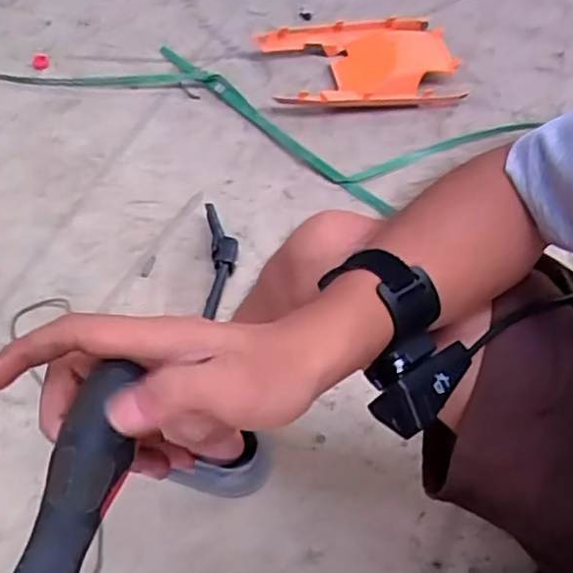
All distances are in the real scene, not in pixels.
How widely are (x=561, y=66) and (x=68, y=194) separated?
101.5cm

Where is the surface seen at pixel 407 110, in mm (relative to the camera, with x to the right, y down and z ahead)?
(237, -345, 1254)

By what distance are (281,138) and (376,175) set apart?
22.0 cm

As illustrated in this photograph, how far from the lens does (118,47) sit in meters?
1.401

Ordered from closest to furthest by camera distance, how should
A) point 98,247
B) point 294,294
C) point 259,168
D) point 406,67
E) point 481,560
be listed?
point 294,294 < point 481,560 < point 98,247 < point 259,168 < point 406,67

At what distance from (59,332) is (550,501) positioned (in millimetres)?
363

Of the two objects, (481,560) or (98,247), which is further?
(98,247)

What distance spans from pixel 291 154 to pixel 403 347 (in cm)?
86.5

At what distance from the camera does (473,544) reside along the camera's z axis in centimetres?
75.5

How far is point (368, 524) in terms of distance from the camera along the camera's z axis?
0.776 metres

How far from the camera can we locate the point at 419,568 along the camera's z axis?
74.4 centimetres

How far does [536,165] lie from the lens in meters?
0.393

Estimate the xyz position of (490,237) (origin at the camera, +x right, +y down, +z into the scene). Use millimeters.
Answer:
(125, -30, 392)

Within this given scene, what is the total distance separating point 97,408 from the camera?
27.1 cm

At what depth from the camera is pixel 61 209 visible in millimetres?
1078

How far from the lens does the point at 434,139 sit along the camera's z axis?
121.4 centimetres

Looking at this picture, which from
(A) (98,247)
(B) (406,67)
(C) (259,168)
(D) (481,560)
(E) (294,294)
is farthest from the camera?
(B) (406,67)

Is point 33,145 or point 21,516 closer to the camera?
point 21,516

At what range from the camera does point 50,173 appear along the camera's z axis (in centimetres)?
114.6

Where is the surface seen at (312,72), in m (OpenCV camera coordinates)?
(0.056, -0.462, 1.377)

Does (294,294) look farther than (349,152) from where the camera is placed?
No

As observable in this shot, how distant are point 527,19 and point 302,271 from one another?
1249 mm

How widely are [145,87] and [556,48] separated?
87.4 centimetres
